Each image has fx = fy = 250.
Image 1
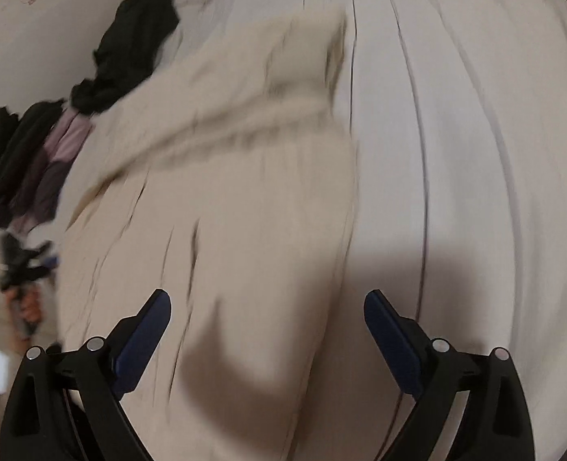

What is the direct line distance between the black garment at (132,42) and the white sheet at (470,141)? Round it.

36 inches

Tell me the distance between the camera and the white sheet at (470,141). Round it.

5 inches

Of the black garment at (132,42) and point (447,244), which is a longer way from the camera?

The black garment at (132,42)

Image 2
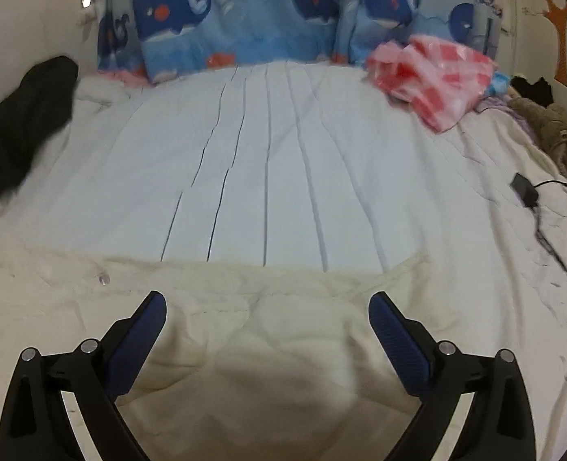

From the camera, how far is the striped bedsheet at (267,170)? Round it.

13 inches

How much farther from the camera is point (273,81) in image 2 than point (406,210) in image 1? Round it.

16 inches

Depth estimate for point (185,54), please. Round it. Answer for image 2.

25 inches

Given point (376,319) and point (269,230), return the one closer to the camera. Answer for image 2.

Point (376,319)

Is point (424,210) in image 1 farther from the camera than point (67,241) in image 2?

No

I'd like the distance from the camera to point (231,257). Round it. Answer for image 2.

9 inches

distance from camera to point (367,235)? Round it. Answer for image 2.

10 inches

